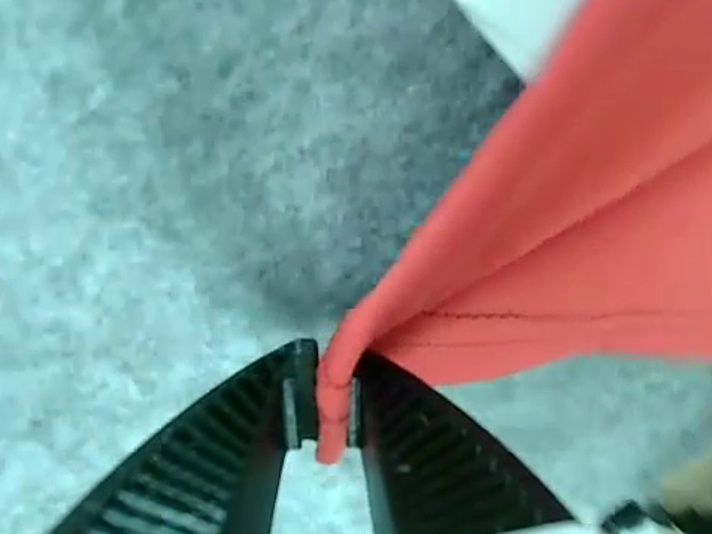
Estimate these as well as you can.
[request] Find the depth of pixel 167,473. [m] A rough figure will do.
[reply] 0.09 meters or so.
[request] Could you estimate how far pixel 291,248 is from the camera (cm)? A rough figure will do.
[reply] Approximately 12 centimeters.
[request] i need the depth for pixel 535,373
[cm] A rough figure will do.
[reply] The depth is 16 centimeters.
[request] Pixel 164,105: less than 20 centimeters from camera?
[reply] Yes
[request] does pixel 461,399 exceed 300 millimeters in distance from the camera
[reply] No
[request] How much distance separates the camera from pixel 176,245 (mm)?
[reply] Looks like 116 millimeters.
